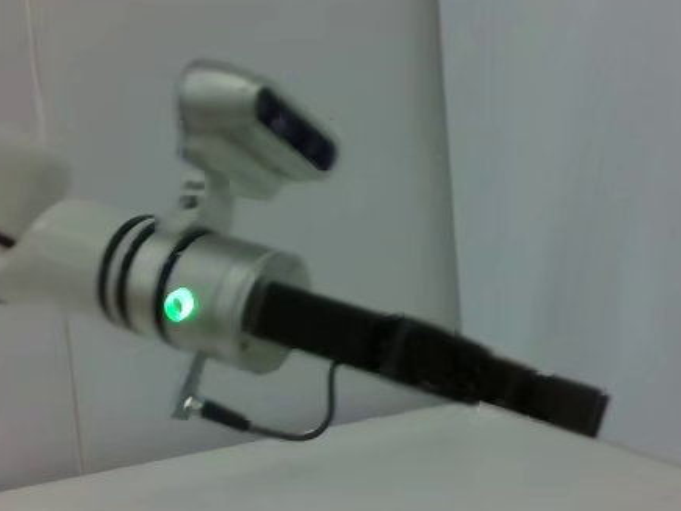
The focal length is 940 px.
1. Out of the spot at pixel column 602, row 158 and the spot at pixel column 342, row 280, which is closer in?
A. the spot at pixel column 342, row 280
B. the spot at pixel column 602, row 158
B. the spot at pixel column 602, row 158
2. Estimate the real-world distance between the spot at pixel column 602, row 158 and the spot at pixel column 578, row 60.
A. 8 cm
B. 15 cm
A. 8 cm
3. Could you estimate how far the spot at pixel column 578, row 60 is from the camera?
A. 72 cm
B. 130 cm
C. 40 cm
A. 72 cm
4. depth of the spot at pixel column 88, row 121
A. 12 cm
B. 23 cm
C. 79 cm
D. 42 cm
C. 79 cm
